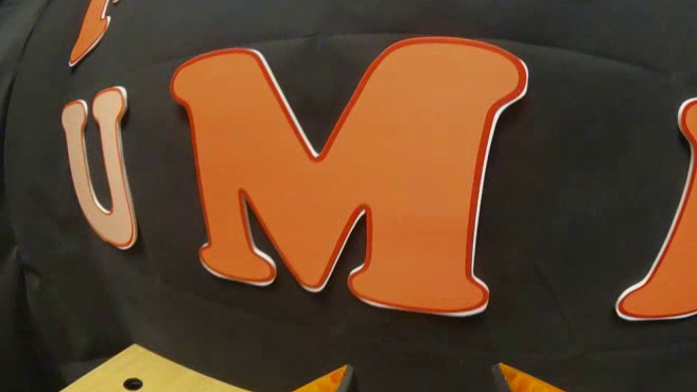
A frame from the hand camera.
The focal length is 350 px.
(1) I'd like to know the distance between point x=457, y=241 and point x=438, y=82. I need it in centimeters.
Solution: ~16.0cm
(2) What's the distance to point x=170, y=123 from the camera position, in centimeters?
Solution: ~35.2cm
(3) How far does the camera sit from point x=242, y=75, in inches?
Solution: ~11.8in
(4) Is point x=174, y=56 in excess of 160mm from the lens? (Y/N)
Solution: Y
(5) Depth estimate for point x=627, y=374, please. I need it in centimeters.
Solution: ~28.3cm
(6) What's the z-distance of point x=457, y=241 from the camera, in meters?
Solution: ~0.294m
